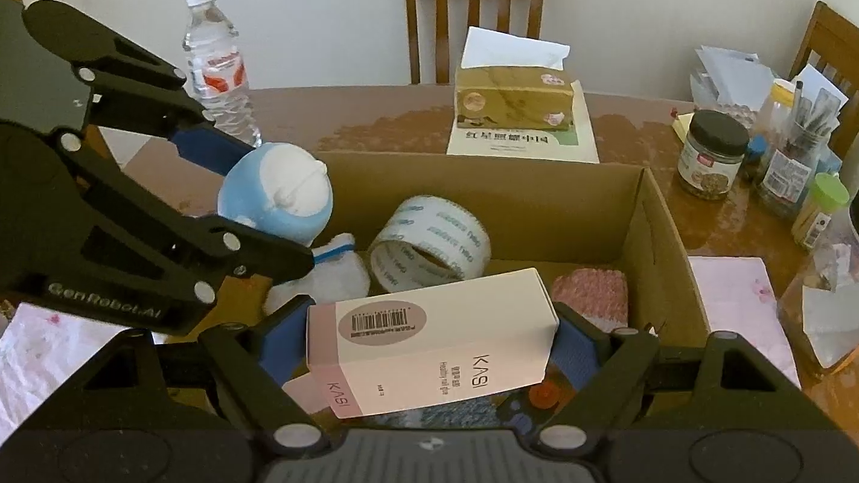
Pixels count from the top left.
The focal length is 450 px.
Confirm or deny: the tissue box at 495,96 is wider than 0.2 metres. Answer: no
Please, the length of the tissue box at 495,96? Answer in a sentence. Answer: Along its longest axis, the tissue box at 495,96 measures 0.129 metres.
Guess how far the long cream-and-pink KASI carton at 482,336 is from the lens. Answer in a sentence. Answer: From where the picture was taken, the long cream-and-pink KASI carton at 482,336 is about 0.121 metres away.
